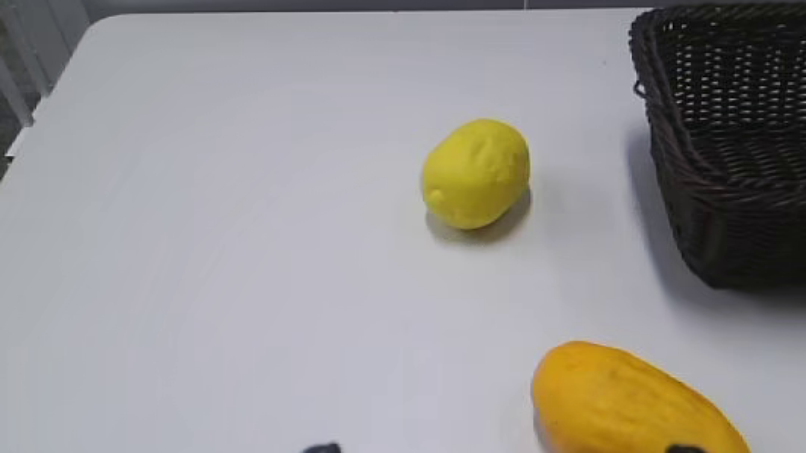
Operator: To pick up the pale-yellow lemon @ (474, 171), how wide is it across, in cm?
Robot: 7.6 centimetres
